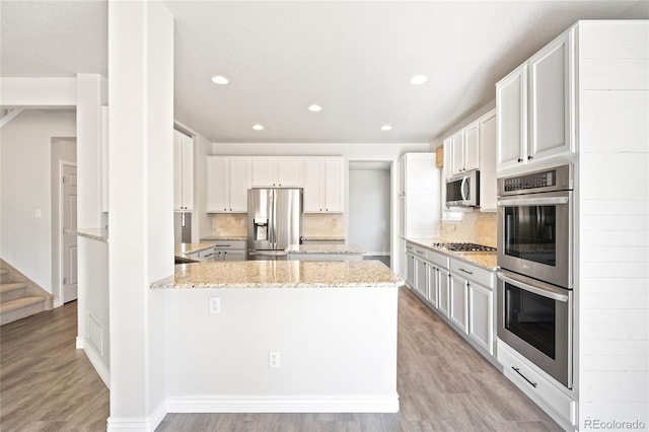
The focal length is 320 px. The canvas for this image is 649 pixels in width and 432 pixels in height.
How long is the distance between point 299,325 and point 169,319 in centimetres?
87

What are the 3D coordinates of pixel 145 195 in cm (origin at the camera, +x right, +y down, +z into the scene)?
(-105, -12, 188)

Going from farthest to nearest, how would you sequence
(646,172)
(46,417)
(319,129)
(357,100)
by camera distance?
(319,129), (357,100), (46,417), (646,172)

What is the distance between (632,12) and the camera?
2.09 meters

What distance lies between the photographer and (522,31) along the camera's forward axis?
2316 mm

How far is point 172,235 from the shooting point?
227 cm

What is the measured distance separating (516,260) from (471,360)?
114cm

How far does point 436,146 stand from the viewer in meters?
5.62

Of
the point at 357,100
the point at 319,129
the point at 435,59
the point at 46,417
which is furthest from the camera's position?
the point at 319,129

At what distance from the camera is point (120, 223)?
6.20ft

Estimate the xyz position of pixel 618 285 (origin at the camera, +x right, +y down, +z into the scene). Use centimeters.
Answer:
(165, 39, 181)

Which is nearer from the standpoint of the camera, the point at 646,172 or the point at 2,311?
the point at 646,172

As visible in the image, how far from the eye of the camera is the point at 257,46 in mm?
2514

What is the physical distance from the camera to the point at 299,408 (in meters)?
2.13

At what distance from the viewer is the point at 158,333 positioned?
6.68 ft

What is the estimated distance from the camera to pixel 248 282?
1.99m

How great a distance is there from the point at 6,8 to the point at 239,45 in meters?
1.48

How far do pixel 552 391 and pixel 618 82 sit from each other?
188 cm

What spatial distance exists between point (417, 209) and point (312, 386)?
3.71m

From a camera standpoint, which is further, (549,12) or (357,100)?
(357,100)

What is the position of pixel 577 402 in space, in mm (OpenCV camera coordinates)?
(1445, 1063, 1837)

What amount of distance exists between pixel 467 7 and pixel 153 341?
2.89m

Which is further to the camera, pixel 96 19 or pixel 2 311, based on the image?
pixel 2 311
